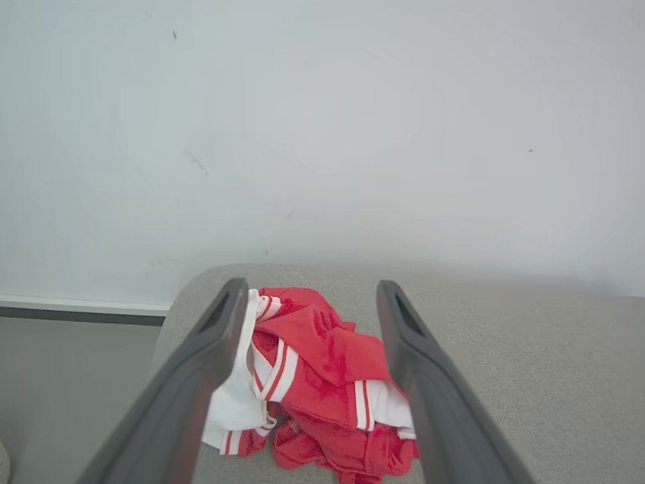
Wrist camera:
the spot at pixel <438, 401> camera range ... 7 centimeters
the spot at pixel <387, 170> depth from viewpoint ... 51 centimeters
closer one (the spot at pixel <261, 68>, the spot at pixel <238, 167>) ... the spot at pixel <261, 68>
